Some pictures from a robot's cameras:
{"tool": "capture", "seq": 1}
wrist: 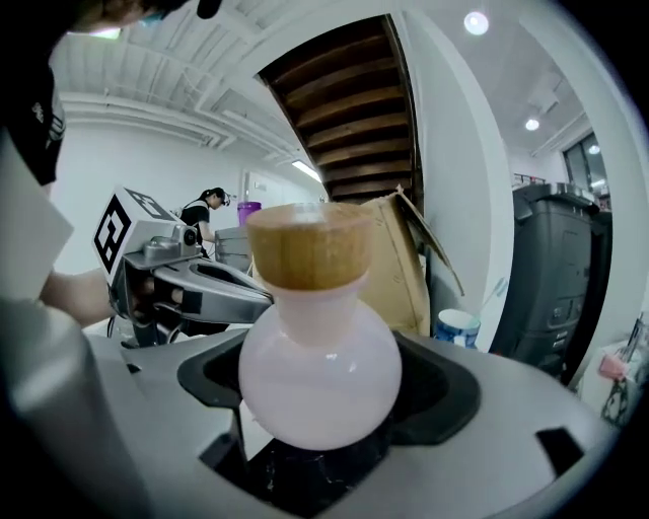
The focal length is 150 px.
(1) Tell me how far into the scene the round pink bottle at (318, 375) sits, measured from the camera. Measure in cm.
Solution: approximately 6.1 cm
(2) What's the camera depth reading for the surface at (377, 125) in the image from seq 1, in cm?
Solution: approximately 123.6 cm
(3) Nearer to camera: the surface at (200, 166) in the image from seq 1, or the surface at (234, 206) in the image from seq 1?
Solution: the surface at (200, 166) in the image from seq 1
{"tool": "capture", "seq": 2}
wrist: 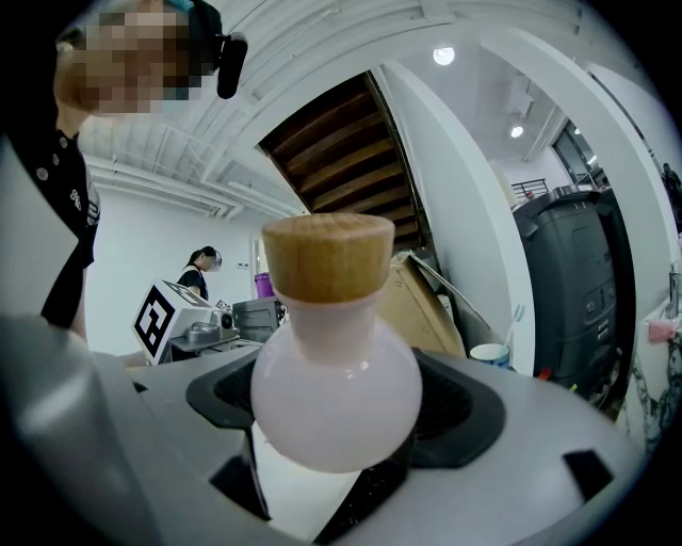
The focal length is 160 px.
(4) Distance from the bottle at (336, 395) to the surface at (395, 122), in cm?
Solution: approximately 210.9 cm
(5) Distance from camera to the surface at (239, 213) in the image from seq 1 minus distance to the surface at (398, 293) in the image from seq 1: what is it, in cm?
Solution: approximately 59.4 cm
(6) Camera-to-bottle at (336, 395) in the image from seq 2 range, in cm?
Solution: approximately 6.0 cm
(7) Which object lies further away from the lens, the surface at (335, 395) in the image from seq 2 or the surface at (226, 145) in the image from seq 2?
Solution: the surface at (226, 145) in the image from seq 2
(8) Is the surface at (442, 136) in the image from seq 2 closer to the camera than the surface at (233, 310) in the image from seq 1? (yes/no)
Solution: no
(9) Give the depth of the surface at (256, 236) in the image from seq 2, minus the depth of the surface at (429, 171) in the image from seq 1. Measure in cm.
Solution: 126.6 cm
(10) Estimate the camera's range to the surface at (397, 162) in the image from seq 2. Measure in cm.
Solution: approximately 149.8 cm
